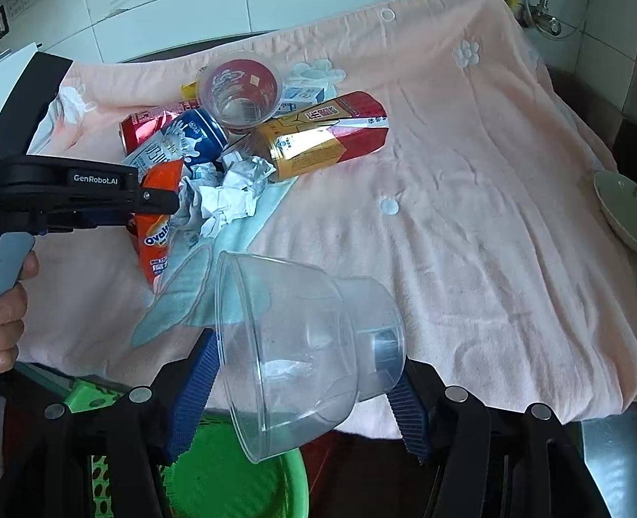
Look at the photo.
Which has the larger depth value, pixel [393, 384] or pixel [171, 28]?
Pixel [171, 28] is more distant.

Need depth of pixel [468, 252] from the camera. A rough figure will do.
Roughly 26 cm.

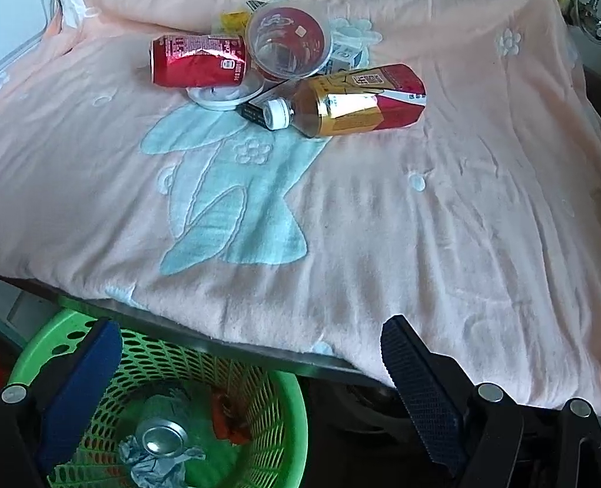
Which has the larger depth value, pixel [130, 416] or pixel [2, 207]?
Pixel [130, 416] is more distant.

Need depth of pixel [378, 269] from the camera. A rough figure will do.
Roughly 28 cm.

